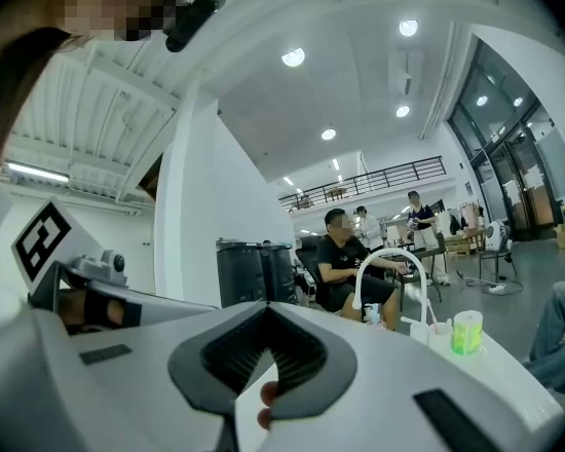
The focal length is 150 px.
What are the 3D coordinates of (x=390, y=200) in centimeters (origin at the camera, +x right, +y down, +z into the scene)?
(390.0, -91.0, 500.9)

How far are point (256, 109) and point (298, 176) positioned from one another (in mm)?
3468

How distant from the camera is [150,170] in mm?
2101

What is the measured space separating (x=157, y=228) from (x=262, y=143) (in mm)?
5583

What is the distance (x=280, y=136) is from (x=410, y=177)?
496.2 centimetres

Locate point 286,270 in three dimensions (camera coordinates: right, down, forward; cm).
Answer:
(5.2, 60.5, 205.5)

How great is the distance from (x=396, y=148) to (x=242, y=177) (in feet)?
20.653

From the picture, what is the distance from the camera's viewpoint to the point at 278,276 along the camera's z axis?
1.917 metres

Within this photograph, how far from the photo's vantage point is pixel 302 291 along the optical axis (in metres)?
2.737

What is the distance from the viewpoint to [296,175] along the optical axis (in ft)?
23.195

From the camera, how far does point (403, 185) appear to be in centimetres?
471.9

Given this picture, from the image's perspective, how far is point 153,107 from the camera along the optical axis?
1.167 metres

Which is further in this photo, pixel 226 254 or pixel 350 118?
pixel 350 118

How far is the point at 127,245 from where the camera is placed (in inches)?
107.12

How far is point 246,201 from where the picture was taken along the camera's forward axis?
263.7 cm

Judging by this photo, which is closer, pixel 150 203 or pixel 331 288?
pixel 331 288

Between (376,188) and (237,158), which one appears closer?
(237,158)

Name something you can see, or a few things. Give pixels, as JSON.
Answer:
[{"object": "white faucet", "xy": [423, 291]}]
